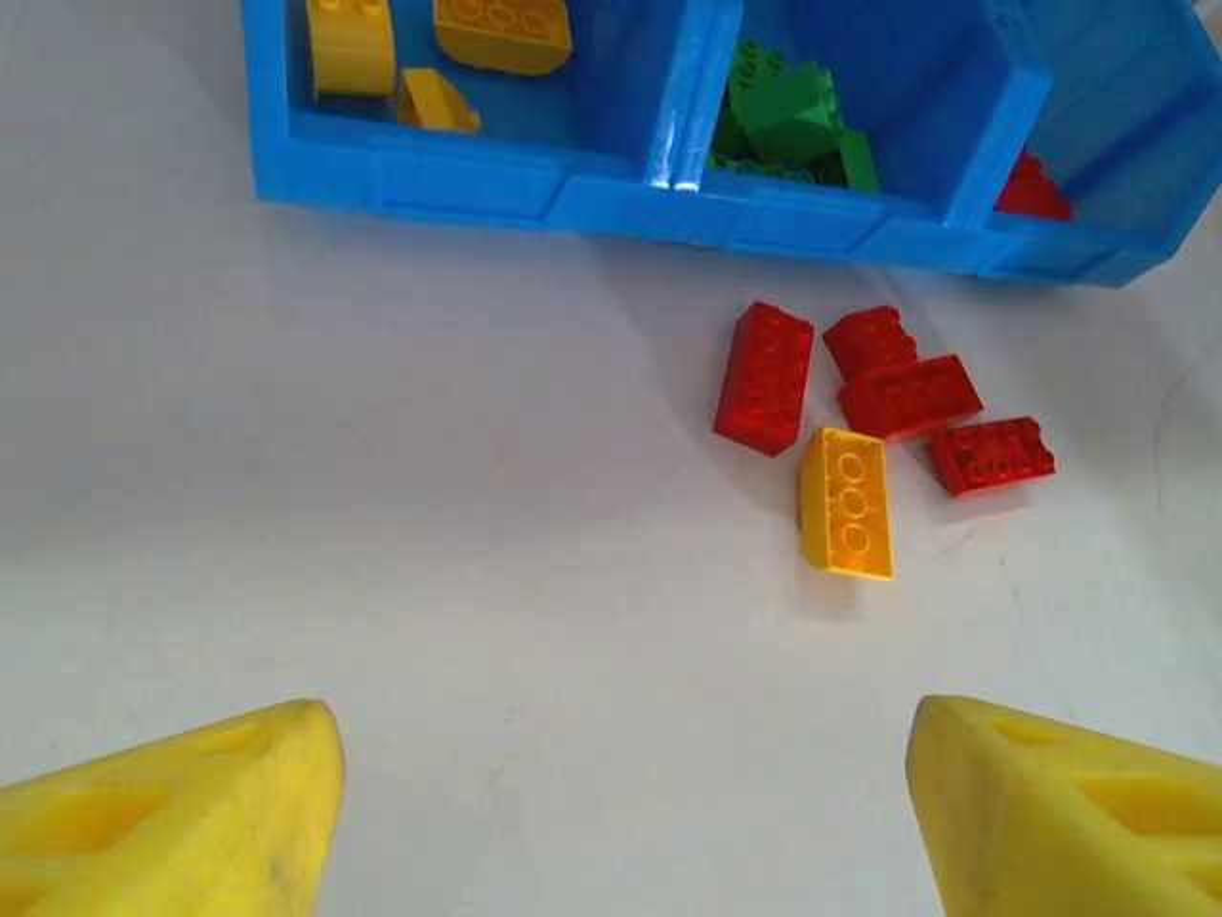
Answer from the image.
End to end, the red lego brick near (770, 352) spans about 0.064 metres.
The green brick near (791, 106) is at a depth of 0.360 metres.
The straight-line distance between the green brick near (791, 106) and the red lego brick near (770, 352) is 0.129 metres.
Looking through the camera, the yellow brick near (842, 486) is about 0.318 metres away.
